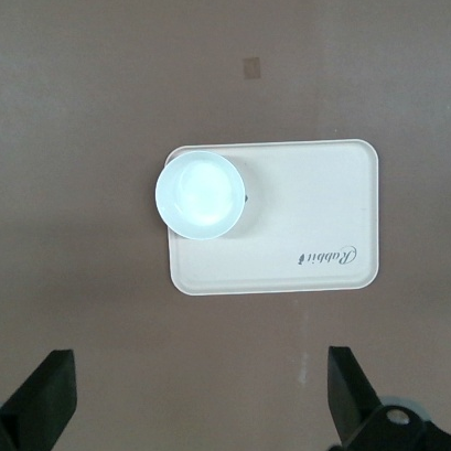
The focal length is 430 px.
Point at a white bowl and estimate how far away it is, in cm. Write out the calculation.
Location: (199, 186)
Opposite edges: (156, 195), (244, 195)
Span in pixels = 244 − 156 = 88 px
Real span ≈ 12.0 cm
Distance = focal length × real span ÷ span in pixels = 430 × 12.0 ÷ 88 = 58.6 cm
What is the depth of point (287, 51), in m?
0.60
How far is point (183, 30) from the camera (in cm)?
59.8
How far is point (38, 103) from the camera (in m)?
0.61
